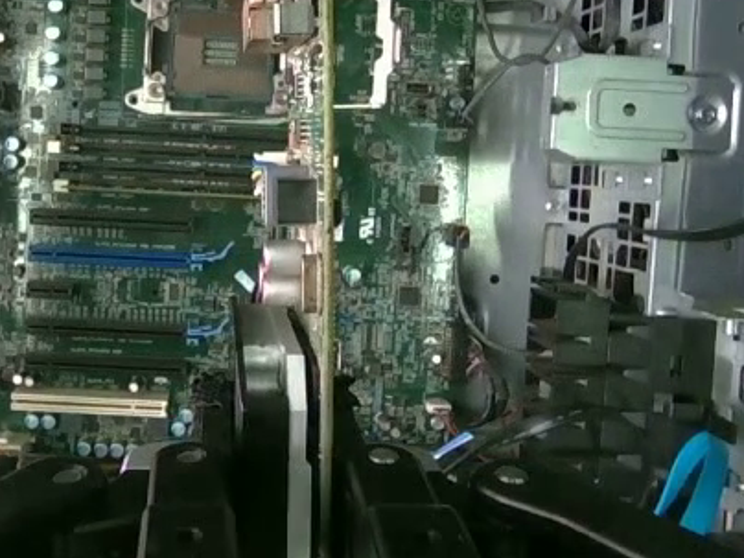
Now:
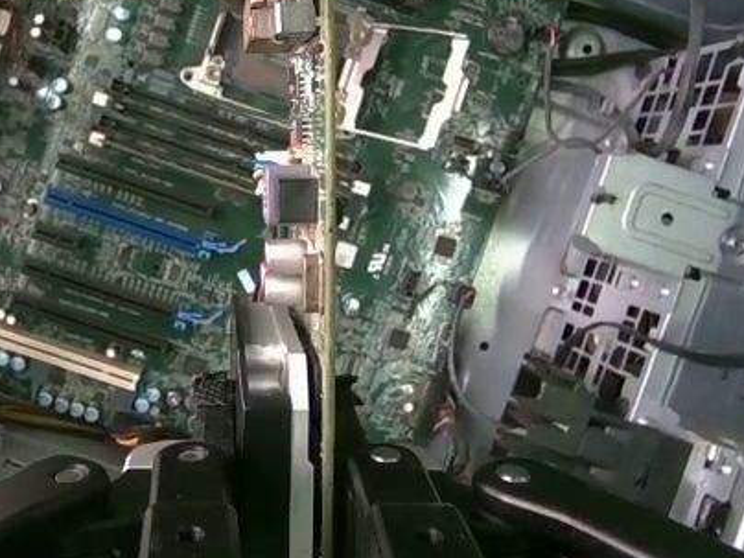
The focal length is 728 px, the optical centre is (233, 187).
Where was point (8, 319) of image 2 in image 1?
[26, 382]
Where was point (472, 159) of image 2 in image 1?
[430, 102]
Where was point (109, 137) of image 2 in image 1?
[73, 180]
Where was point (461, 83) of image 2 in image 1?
[394, 33]
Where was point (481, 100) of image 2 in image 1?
[423, 42]
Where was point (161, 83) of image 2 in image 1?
[108, 114]
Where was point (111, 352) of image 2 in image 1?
[134, 386]
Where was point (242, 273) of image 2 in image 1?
[239, 275]
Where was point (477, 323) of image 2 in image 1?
[481, 258]
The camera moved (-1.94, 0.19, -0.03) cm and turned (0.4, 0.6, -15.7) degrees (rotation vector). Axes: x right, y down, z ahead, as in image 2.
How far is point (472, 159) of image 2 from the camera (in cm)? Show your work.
Same point in image 1: (430, 102)
Lens distortion: small
Corrected for the turn = (430, 102) rotated by (-0.4, -0.6, 15.7) degrees = (437, 163)
Shift in x = 437 - 472 = -35 px
Pixels from centre = 437 - 233 = 204 px
Depth = (focal length * move right - pixels from centre * move ahead) / shift = (728 * (-1.94) - 204 * (-0.03)) / (-35) = (-1412.32 - (-6.12)) / (-35) = -1406.2 / (-35) = 40.2 cm
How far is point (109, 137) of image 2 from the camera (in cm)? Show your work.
Same point in image 1: (73, 180)
Lens distortion: small
Corrected for the turn = (73, 180) rotated by (-0.4, -0.6, 15.7) degrees = (72, 141)
Shift in x = 72 - 109 = -37 px
Pixels from centre = 72 - 233 = -161 px
Depth = (focal length * move right - pixels from centre * move ahead) / shift = (728 * (-1.94) - (-161) * (-0.03)) / (-37) = (-1412.32 - 4.83) / (-37) = -1417.15 / (-37) = 38.3 cm
